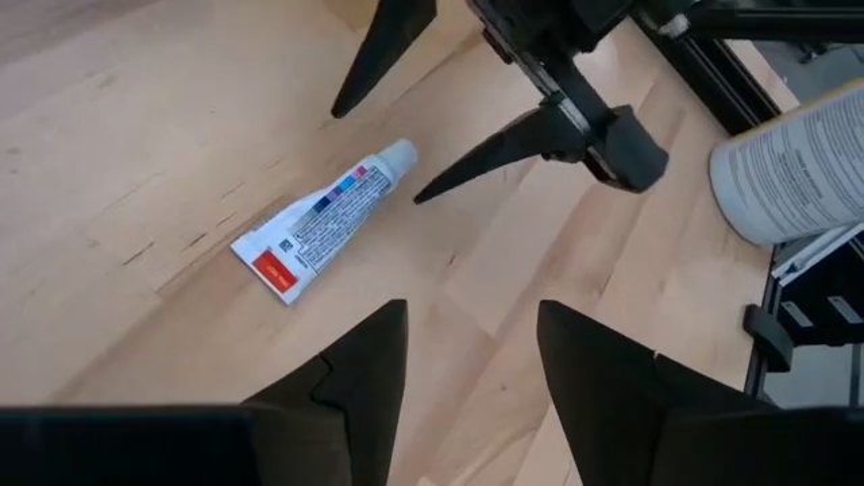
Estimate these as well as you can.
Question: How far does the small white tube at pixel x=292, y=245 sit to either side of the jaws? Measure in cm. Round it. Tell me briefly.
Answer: Close to 8cm to the left.

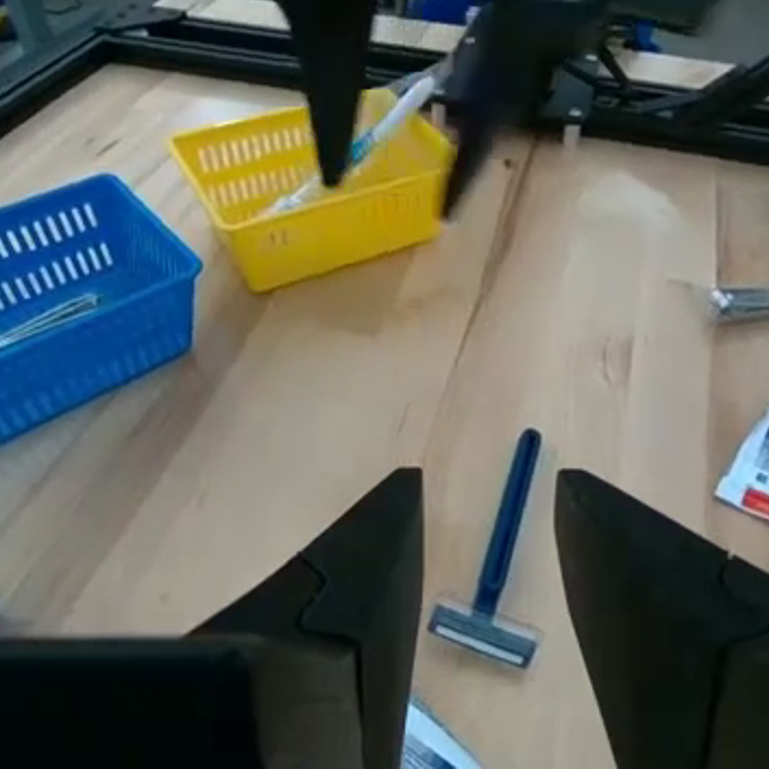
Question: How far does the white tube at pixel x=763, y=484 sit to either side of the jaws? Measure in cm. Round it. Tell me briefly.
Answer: Close to 14cm to the right.

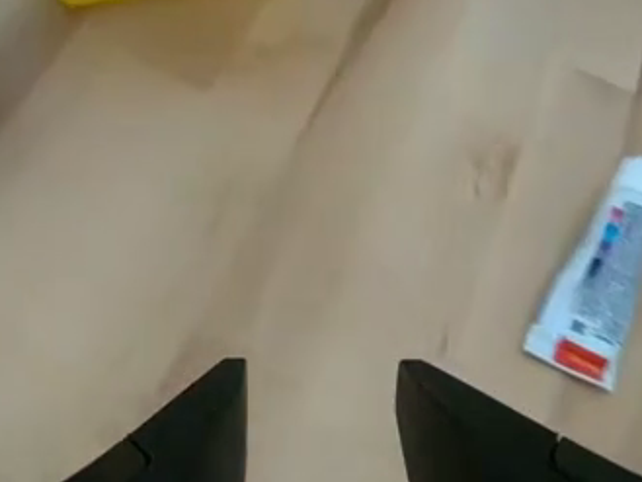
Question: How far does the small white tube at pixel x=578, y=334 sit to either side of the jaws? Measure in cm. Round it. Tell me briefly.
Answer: Close to 11cm to the right.

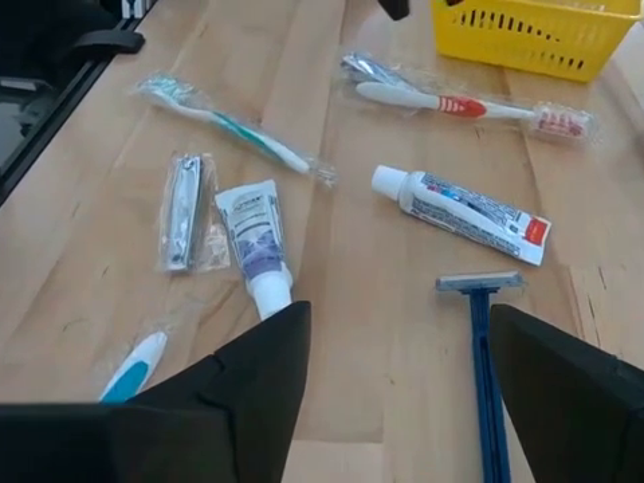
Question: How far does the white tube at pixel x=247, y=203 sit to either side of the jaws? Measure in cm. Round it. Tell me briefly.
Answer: Close to 8cm to the left.

